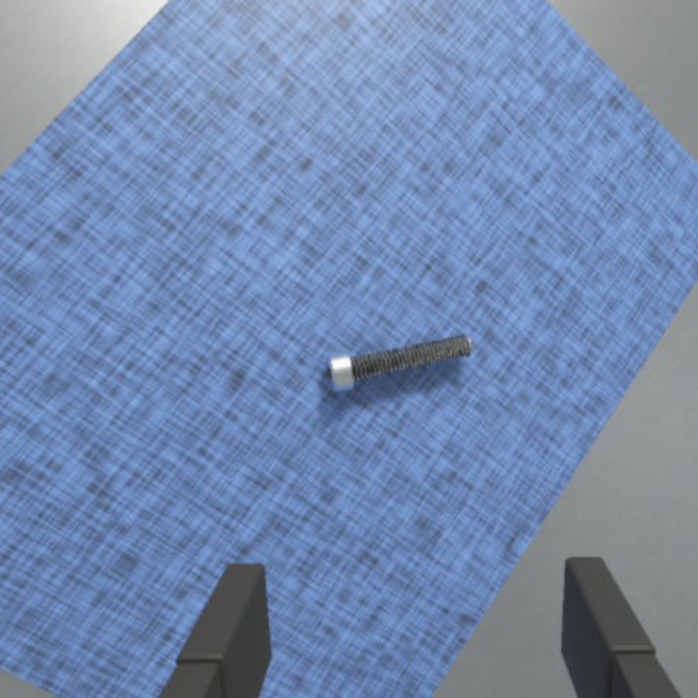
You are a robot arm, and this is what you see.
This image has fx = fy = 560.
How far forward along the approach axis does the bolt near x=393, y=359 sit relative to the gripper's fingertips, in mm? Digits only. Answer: 140
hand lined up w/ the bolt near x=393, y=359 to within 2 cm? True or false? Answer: False
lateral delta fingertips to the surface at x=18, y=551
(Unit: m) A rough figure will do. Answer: left by 0.16
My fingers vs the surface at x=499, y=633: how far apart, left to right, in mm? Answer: right by 46
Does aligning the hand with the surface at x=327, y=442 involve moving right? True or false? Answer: False
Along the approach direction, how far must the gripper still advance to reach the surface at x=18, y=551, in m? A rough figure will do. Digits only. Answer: 0.09
